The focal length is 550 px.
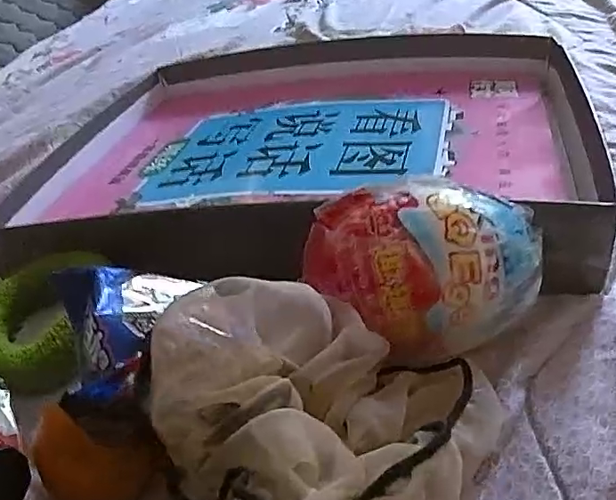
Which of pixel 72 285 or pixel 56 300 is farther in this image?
pixel 56 300

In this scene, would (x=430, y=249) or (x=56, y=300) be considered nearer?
(x=430, y=249)

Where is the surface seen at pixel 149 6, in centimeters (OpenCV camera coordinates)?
(-24.7, -39.2, 77.7)

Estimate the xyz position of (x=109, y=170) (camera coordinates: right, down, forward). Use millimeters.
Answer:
(-129, -56, 341)

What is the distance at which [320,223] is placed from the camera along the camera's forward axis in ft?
0.52

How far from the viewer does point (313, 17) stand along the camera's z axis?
53.7 cm

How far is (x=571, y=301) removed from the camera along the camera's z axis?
17.6cm

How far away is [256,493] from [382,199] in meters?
0.09

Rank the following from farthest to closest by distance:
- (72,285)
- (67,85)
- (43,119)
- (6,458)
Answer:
(67,85), (43,119), (72,285), (6,458)

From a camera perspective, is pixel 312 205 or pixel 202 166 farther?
pixel 202 166

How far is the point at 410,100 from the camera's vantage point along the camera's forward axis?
331 mm

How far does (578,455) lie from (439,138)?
192 mm

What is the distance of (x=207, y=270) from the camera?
0.22m

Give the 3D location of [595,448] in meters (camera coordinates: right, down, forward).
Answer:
(0.079, 0.052, 0.128)

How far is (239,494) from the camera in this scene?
0.09 m

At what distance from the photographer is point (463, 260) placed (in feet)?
0.45

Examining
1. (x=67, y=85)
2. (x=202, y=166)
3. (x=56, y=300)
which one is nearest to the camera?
(x=56, y=300)

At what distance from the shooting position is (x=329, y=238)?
152 millimetres

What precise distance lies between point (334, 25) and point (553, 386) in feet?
1.44

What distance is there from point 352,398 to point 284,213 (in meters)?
0.10

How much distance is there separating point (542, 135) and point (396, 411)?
0.21 m

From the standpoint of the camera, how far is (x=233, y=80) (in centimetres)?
41.0

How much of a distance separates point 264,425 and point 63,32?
0.92 metres
